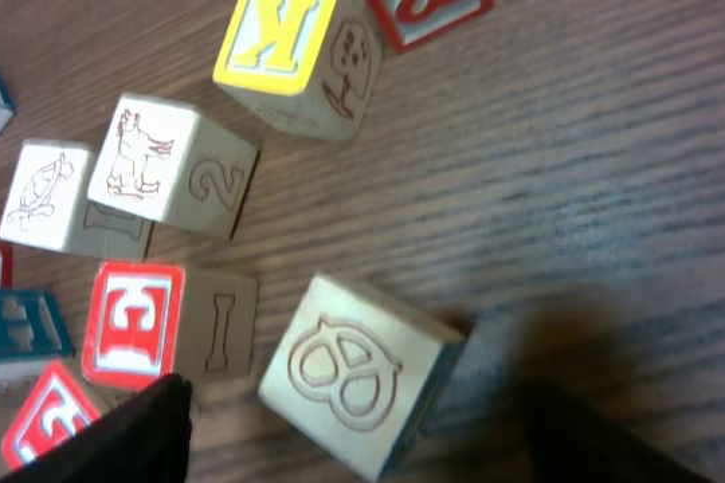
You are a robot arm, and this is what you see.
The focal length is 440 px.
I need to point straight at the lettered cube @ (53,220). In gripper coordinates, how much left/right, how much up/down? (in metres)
Left: 0.091 metres / up: 0.025 metres
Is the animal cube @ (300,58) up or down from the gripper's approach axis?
Up
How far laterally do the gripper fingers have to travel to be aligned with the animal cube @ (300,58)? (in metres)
Left: 0.016 metres
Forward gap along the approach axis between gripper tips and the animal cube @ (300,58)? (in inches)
1.5 inches
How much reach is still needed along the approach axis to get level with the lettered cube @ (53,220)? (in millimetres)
42 millimetres
